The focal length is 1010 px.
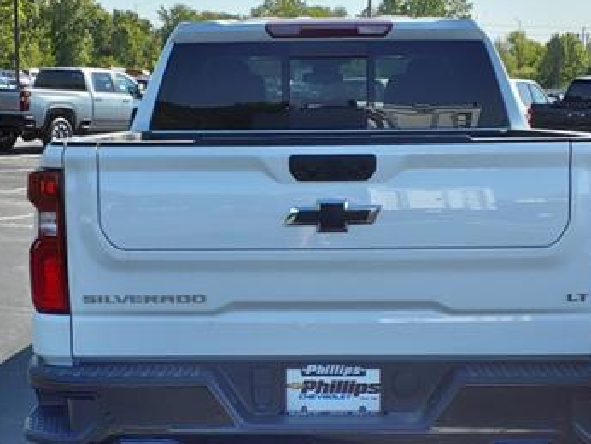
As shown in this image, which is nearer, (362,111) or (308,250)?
(308,250)

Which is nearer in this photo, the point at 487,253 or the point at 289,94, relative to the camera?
the point at 487,253

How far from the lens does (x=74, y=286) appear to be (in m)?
3.30

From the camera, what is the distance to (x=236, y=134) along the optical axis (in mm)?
3865

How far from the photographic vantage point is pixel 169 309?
330cm

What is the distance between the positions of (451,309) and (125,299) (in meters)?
1.06

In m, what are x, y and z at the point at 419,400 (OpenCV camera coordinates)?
(0.41, 0.59, 3.35)

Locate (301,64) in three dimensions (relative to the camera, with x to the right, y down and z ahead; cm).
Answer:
(3, -80, 517)

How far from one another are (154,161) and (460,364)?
1.19 metres

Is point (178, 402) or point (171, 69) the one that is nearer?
point (178, 402)

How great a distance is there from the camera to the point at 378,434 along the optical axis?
10.7ft

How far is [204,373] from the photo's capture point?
329cm

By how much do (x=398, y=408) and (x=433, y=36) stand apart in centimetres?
233

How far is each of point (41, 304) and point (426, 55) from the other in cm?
261

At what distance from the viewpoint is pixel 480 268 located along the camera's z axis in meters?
3.26

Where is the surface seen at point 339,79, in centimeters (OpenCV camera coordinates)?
(23, -75, 533)

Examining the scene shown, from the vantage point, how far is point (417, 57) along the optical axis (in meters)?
5.16

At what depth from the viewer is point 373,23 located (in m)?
4.93

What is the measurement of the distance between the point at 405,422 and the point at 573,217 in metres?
0.86

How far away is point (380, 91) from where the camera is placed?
5.31 m

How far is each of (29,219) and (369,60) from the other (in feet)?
29.8
